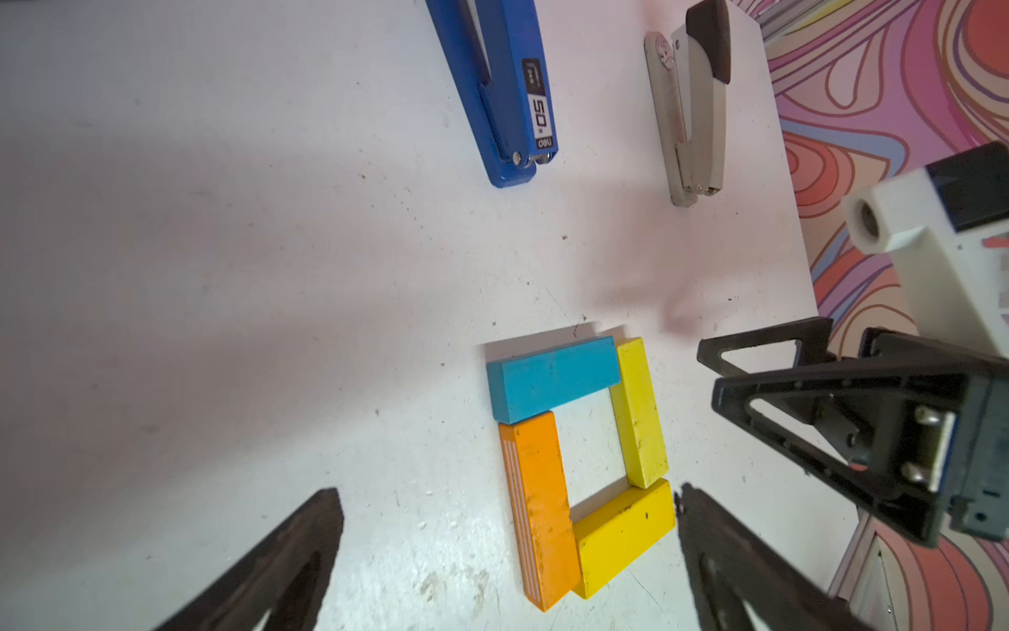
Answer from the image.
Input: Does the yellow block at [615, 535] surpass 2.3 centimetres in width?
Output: Yes.
